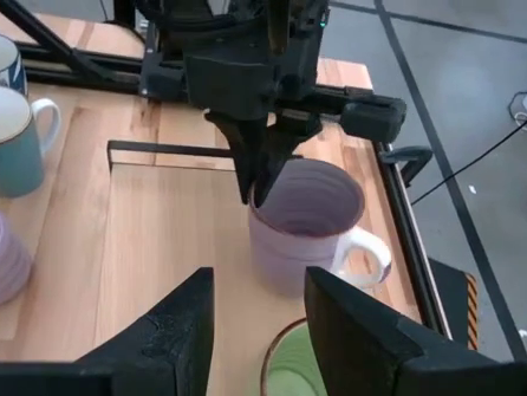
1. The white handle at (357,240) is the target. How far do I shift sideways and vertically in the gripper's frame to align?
Right by 3.5 in, then down by 2.5 in
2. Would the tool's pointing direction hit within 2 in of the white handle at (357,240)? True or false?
False
